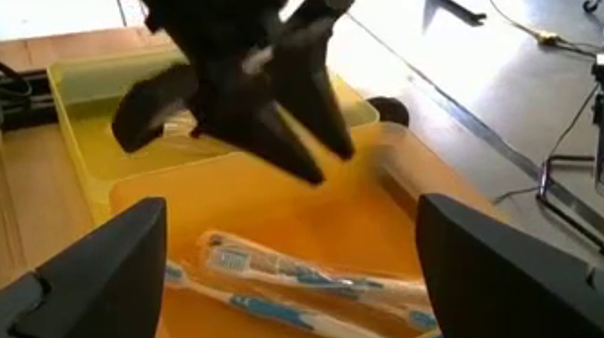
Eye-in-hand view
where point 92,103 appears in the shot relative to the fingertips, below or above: above
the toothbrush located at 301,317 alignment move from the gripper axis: right by 3 cm and down by 21 cm
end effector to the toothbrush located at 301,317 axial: 22 cm
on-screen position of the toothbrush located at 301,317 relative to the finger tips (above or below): below
